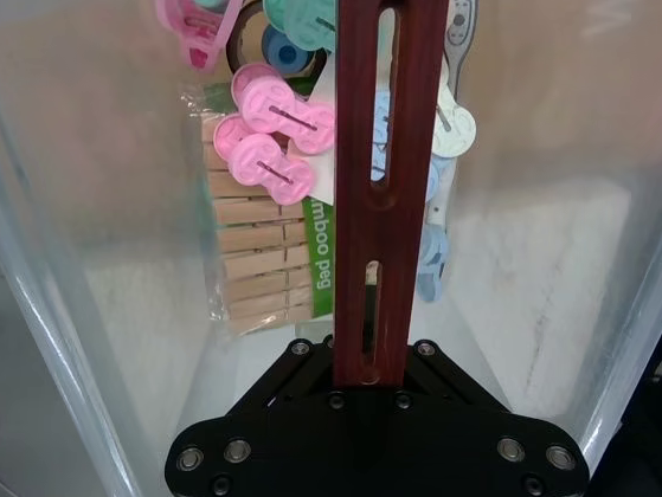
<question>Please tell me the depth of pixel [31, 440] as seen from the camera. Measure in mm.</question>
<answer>1178 mm.</answer>
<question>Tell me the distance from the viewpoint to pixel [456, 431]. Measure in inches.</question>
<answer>5 in.</answer>
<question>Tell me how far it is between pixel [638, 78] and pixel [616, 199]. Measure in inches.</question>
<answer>4 in.</answer>
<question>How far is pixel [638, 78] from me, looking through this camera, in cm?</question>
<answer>39 cm.</answer>
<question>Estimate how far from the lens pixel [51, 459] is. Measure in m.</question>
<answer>1.22 m.</answer>
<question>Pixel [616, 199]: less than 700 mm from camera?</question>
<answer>Yes.</answer>
